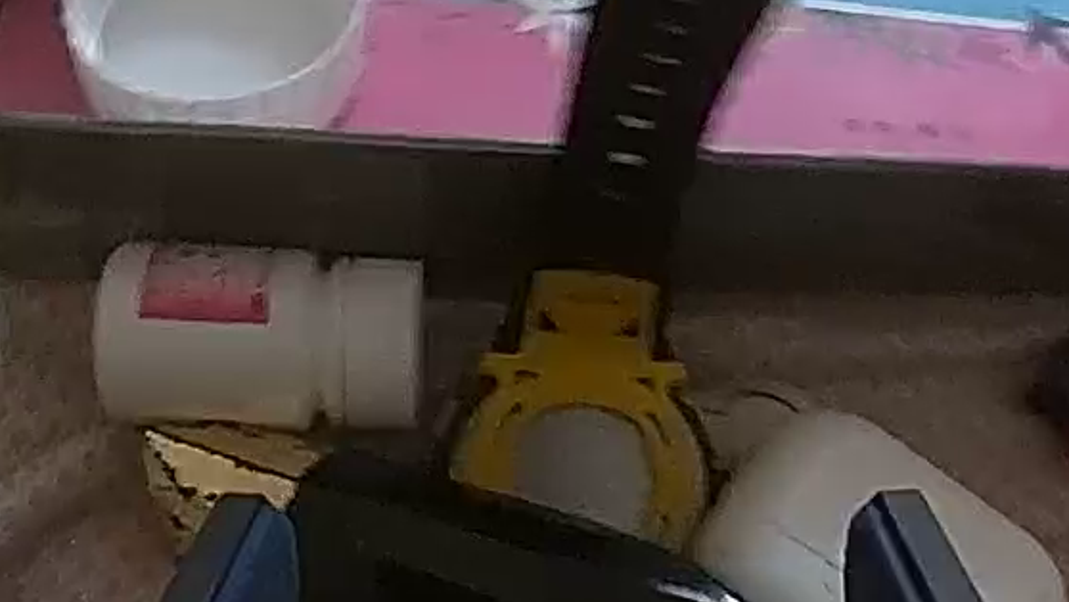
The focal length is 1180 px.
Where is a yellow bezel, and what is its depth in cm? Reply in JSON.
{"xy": [581, 382], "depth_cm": 17.0}
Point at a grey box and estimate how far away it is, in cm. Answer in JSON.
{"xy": [1039, 229], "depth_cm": 17.6}
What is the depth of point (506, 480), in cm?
16.6
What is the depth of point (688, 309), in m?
0.18
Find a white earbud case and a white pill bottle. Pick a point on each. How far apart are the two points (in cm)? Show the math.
White earbud case: pixel (792, 532), depth ≈ 15.8 cm
White pill bottle: pixel (255, 330), depth ≈ 15.7 cm
Difference across the image ≈ 7.9 cm
Depth difference = 15.8 - 15.7 = 0.1 cm
Distance = √(difference across the image² + depth difference²) = √(7.9² + 0.1²) = 7.9 cm
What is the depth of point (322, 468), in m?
0.15
